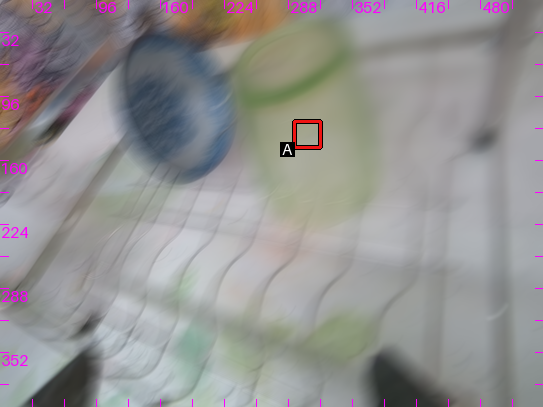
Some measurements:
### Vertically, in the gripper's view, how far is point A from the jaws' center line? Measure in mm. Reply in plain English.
Roughly 48 millimeters up.

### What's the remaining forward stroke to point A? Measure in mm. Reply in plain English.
84 millimeters from the fingertips.

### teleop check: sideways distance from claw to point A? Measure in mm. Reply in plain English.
40 millimeters right, approximately.

